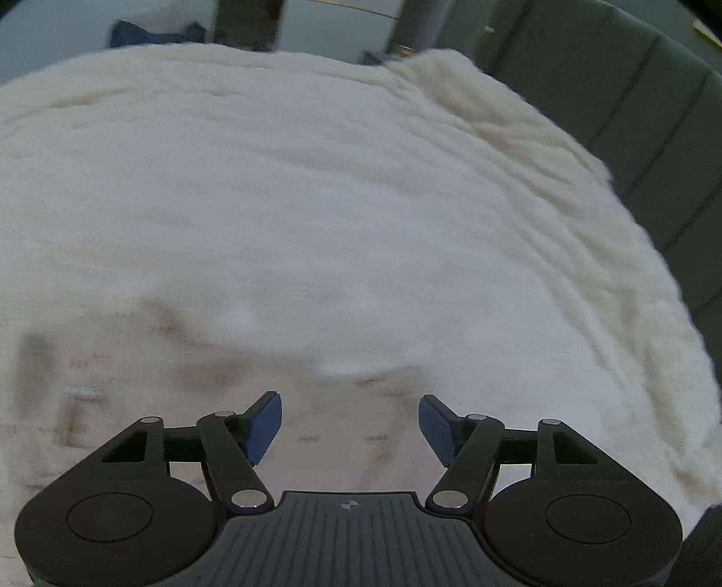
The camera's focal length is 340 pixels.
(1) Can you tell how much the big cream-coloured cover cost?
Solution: No, I can't tell its price from the photo.
(2) How do the spot at pixel (284, 467) and the spot at pixel (272, 360) compare, which is closer to the camera? Tell me briefly.
Solution: The spot at pixel (284, 467) is the nearer one.
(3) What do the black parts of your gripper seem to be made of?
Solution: Plastic, by the look of it
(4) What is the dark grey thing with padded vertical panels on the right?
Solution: A padded headboard
(5) Tell me how far into the scene the spot @ (149, 384) sits, measured from the camera. A rough figure will do. Tell me briefly.
Solution: About 25 cm.
